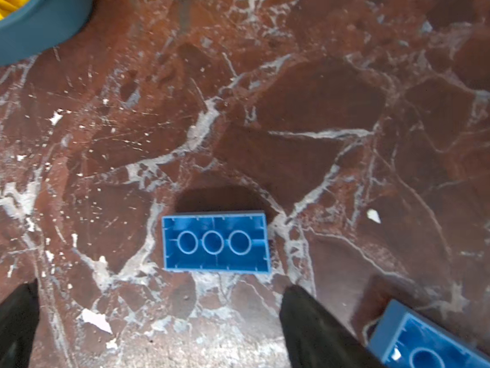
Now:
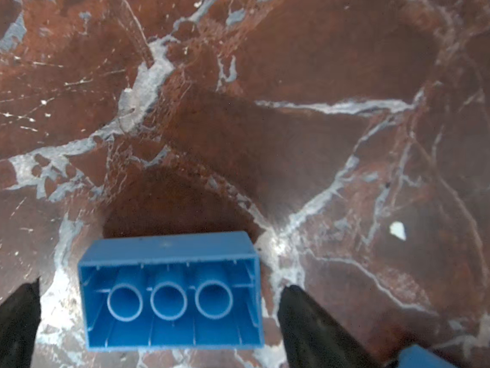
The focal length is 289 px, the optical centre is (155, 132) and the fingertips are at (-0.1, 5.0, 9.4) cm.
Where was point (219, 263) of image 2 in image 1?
[242, 219]
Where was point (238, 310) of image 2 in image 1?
[254, 250]
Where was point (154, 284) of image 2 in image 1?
[204, 231]
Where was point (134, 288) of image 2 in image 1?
[193, 233]
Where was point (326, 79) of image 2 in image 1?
[313, 117]
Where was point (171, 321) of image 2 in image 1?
[214, 255]
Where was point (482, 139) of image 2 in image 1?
[427, 153]
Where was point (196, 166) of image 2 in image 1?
[233, 170]
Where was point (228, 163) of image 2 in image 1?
[253, 168]
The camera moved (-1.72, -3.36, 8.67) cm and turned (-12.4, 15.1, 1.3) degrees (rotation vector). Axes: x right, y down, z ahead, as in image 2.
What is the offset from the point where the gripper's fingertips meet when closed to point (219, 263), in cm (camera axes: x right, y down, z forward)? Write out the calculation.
Match in image 1: (242, 219)
Lens distortion: small
Without the rotation = (242, 219) rotated by (12.4, -15.1, -1.3) degrees = (162, 151)
Shift in y = 151 - 263 = -112 px
Pixels from centre = 151 - 132 = 19 px
Depth = (focal length * move down - pixels from centre * move ahead) / shift = (289 * (-3.36) - 19 * 8.67) / (-112) = (-971.04 - 164.73) / (-112) = -1135.77 / (-112) = 10.1 cm
Right of the camera ~ 2.3 cm
Down from the camera ~ 4.3 cm
Offset = (right, down, depth) - fingertips = (2.3, 4.3, 10.1) - (-0.1, 5.0, 9.4) = (2.4, -0.7, 0.7) cm
Between the fingers? maybe
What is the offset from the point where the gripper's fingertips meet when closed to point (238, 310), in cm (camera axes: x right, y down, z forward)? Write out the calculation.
Match in image 1: (254, 250)
Lens distortion: small
Without the rotation = (254, 250) rotated by (12.4, -15.1, -1.3) degrees = (172, 177)
Shift in y = 177 - 310 = -133 px
Pixels from centre = 177 - 132 = 45 px
Depth = (focal length * move down - pixels from centre * move ahead) / shift = (289 * (-3.36) - 45 * 8.67) / (-133) = (-971.04 - 390.15) / (-133) = -1361.19 / (-133) = 10.2 cm
Right of the camera ~ 2.9 cm
Down from the camera ~ 5.9 cm
Offset = (right, down, depth) - fingertips = (2.9, 5.9, 10.2) - (-0.1, 5.0, 9.4) = (3.0, 0.9, 0.8) cm
Between the fingers? maybe
